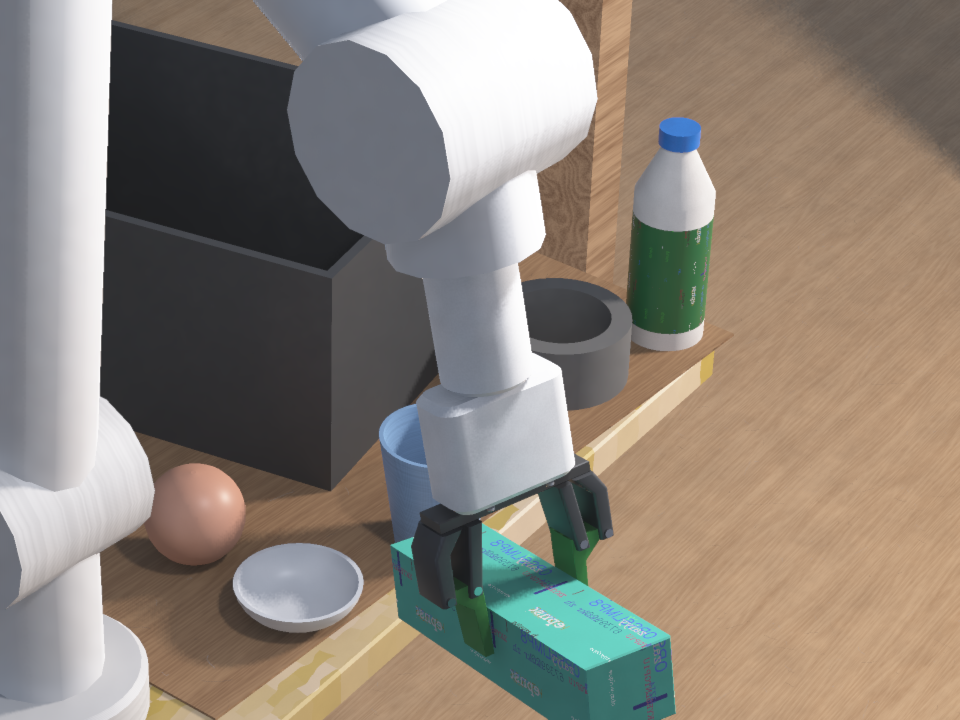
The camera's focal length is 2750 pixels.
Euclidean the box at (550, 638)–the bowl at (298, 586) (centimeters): 52
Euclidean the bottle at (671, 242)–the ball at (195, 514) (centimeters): 44
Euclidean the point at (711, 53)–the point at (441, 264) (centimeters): 325
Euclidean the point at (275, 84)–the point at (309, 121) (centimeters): 84
